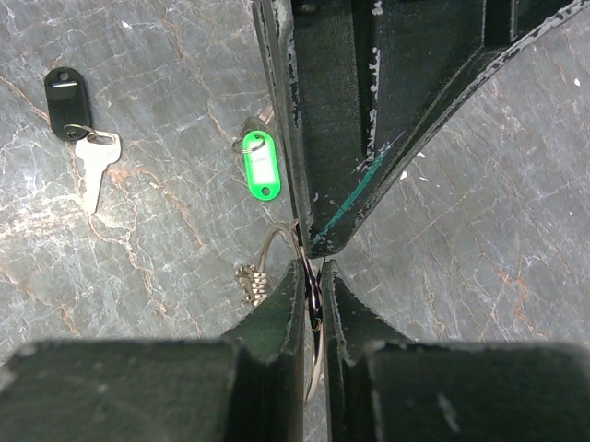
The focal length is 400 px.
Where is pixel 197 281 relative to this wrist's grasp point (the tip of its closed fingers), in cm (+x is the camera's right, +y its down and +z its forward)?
(-6.8, 2.0, 10.3)

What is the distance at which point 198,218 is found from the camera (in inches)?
10.21

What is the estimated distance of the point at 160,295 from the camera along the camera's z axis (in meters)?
0.245

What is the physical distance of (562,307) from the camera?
12.32 inches

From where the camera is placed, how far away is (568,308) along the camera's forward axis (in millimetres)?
314

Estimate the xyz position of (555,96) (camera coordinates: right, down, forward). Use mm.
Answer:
(245, -117, 357)

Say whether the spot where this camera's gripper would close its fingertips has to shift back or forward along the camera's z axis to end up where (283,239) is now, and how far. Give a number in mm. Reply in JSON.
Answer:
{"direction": "forward", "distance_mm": 120}

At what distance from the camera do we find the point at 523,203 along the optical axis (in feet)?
1.062

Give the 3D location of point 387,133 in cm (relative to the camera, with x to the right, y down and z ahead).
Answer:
(2.6, -2.5, 11.0)

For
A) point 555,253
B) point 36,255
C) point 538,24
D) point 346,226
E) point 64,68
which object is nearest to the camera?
point 538,24

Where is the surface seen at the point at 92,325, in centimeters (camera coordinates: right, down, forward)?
(-11.5, 6.0, 23.4)

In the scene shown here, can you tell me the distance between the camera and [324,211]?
11.9cm

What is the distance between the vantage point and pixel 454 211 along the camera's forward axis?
1.003 ft

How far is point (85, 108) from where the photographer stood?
25.2 centimetres

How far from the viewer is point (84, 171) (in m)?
0.249

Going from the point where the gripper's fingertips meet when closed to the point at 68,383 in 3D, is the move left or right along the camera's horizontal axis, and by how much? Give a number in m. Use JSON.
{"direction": "left", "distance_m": 0.026}

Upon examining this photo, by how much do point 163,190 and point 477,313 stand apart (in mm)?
241

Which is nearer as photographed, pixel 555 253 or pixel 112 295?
pixel 112 295

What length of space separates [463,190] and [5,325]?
12.42 inches

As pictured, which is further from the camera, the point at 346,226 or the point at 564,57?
the point at 564,57

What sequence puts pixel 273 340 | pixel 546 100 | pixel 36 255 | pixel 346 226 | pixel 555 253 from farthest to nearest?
1. pixel 546 100
2. pixel 555 253
3. pixel 36 255
4. pixel 346 226
5. pixel 273 340

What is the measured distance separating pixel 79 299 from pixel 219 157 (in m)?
0.120

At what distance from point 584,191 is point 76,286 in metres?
0.406

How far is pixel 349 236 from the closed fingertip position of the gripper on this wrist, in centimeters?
2.6

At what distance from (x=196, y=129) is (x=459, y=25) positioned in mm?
205

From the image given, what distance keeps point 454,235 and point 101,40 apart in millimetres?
283

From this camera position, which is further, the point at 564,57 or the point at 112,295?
the point at 564,57
